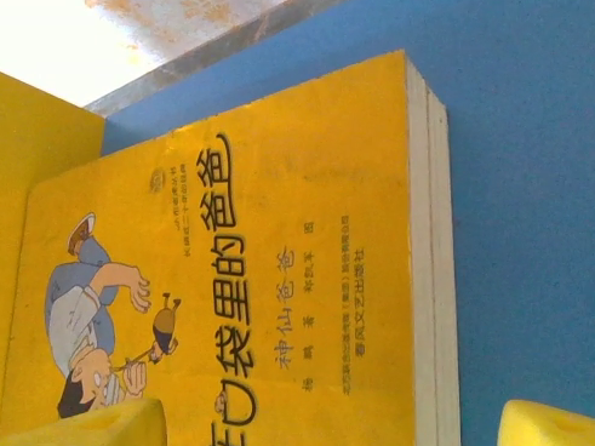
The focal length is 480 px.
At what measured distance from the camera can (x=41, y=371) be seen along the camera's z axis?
214mm

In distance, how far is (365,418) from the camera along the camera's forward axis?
0.11 metres

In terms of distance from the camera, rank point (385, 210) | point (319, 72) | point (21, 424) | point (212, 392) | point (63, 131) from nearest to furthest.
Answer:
point (385, 210) → point (212, 392) → point (319, 72) → point (21, 424) → point (63, 131)

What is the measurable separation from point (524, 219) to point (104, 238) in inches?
6.40

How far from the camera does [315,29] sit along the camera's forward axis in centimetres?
20.3

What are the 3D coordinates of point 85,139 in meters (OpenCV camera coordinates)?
(-0.122, -0.048, 0.284)

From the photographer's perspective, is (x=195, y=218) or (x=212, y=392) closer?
(x=212, y=392)

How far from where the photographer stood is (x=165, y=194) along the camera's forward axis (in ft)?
0.60

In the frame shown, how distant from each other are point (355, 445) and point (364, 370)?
18 millimetres

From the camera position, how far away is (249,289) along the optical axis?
14.7cm

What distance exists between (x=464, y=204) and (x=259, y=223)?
0.207ft

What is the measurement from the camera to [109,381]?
18.3 cm

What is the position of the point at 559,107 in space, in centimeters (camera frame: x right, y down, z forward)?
(7.4, -3.3, 13.0)

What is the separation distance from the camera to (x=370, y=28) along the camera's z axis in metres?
0.18

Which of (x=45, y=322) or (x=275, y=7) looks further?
(x=275, y=7)

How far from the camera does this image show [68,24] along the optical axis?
511 mm

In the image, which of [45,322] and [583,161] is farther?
[45,322]

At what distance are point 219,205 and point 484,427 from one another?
10.6 cm

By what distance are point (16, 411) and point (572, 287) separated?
0.770 ft

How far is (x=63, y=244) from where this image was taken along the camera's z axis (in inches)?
8.78

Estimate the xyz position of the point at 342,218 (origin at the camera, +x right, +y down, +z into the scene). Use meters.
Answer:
(0.012, -0.001, 0.130)

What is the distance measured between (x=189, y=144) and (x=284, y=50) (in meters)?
0.07

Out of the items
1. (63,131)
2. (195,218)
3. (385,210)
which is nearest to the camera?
(385,210)
